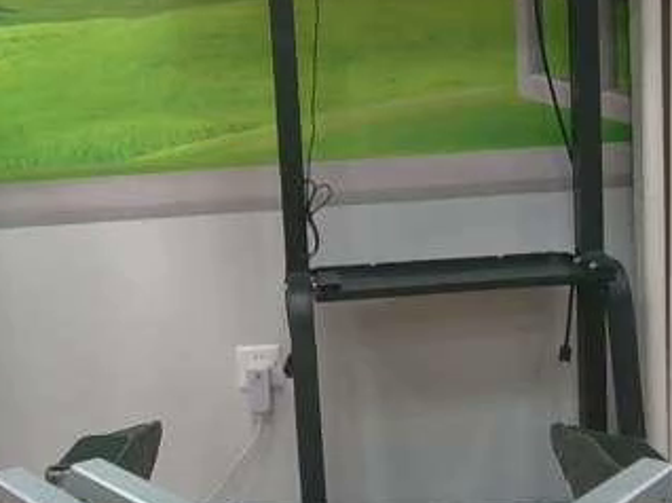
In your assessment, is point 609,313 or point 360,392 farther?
point 360,392

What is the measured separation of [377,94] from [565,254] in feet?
1.497

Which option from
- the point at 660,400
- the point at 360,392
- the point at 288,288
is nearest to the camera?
the point at 288,288

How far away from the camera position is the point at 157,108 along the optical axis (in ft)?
5.005

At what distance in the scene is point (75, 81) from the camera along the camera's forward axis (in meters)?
1.514

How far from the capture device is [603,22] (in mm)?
1523

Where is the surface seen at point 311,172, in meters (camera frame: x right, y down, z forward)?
(-0.046, -0.149, 1.551)

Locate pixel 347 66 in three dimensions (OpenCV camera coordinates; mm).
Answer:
(21, -342, 1527)

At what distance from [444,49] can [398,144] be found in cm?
19.4

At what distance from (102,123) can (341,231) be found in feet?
1.603

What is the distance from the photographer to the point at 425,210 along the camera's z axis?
156.7cm

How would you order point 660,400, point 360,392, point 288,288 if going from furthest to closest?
point 360,392
point 660,400
point 288,288

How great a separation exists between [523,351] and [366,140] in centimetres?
50.8

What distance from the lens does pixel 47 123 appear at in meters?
1.523

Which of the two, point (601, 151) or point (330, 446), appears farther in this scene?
point (330, 446)

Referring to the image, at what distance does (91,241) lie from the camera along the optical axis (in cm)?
155.5

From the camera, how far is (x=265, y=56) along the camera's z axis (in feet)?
4.983

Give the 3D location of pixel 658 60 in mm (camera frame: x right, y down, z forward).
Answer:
(545, -324, 1404)

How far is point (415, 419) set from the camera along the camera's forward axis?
5.316 ft

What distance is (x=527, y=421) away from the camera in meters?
1.628

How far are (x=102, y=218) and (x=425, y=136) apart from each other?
62.7cm

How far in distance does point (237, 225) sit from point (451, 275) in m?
0.439

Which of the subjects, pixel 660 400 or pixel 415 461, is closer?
pixel 660 400
